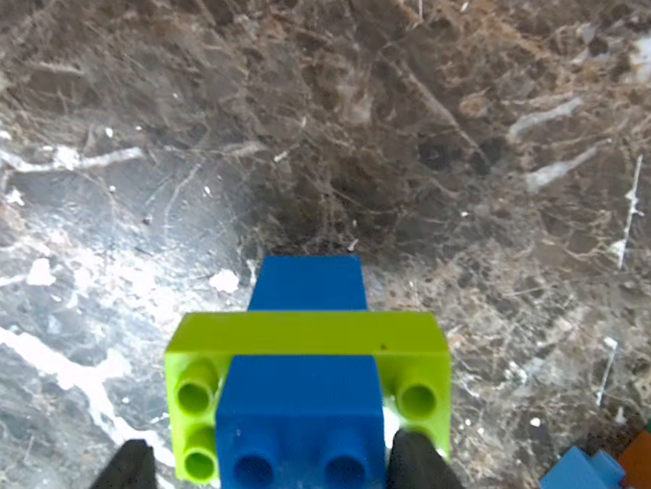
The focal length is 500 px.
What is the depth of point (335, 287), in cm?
14.1
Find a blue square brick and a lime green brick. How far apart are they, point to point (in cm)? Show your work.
Blue square brick: at (299, 408), depth: about 9.3 cm
Lime green brick: at (397, 337), depth: about 11.2 cm
Offset in the image plane: about 2.4 cm
Depth offset = 11.2 - 9.3 = 1.9 cm
Distance = sqrt(offset in the image plane^2 + depth offset^2) = sqrt(2.4^2 + 1.9^2) = 3.1 cm
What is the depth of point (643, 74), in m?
0.153
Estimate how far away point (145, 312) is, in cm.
17.3
